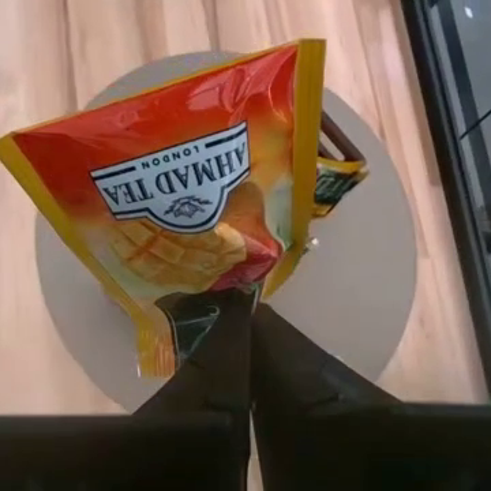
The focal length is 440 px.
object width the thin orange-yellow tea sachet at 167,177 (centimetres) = 6
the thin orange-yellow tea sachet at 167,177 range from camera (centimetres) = 9
